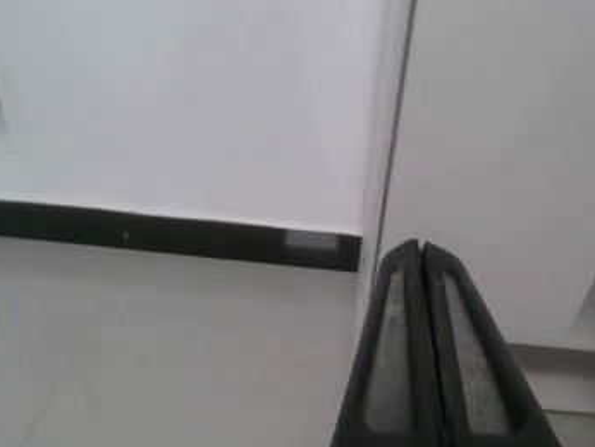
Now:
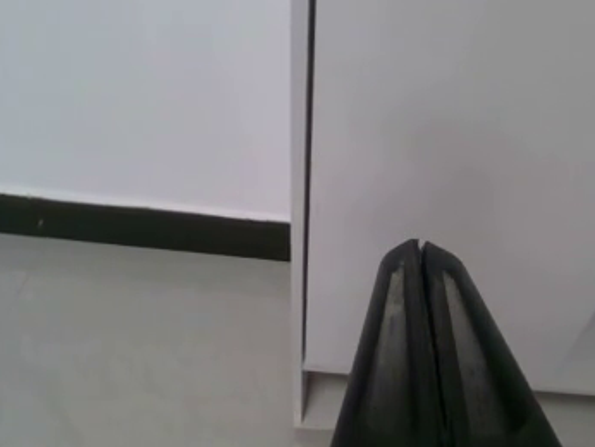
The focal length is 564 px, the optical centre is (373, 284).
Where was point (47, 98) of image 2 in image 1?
[153, 128]
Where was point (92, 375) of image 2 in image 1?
[179, 353]
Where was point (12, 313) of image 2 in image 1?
[108, 306]
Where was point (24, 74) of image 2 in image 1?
[139, 108]
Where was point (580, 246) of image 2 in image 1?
[588, 205]
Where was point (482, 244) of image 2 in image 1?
[517, 205]
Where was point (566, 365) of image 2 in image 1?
[579, 327]
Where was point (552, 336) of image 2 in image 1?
[569, 288]
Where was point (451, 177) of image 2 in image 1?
[497, 149]
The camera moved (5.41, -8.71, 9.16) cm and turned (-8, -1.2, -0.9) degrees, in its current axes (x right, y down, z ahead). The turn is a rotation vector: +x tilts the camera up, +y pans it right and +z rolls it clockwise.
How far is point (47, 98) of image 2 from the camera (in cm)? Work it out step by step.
In image 1: (153, 128)
Lens distortion: small
Without the rotation = (153, 128) rotated by (8, 1.2, 0.9) degrees = (159, 37)
Parallax in x = 159 − 47 = 112 px
Pixels from centre = 159 − 373 = -214 px
Depth = (focal length × move right − pixels from centre × move ahead) ÷ parallax = (564 × 5.41 − (-214) × 9.16) ÷ 112 = (3051.24 − (-1960.24)) ÷ 112 = 5011.48 ÷ 112 = 44.7 cm
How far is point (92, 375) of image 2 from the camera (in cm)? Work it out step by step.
In image 1: (179, 353)
Lens distortion: small
Without the rotation = (179, 353) rotated by (8, 1.2, 0.9) degrees = (193, 271)
Parallax in y = 271 − 375 = -104 px
Pixels from centre = 271 − 284 = -13 px
Depth = (focal length × move down − pixels from centre × move ahead) ÷ parallax = (564 × (-8.71) − (-13) × 9.16) ÷ (-104) = (-4912.44 − (-119.08)) ÷ (-104) = -4793.36 ÷ (-104) = 46.1 cm
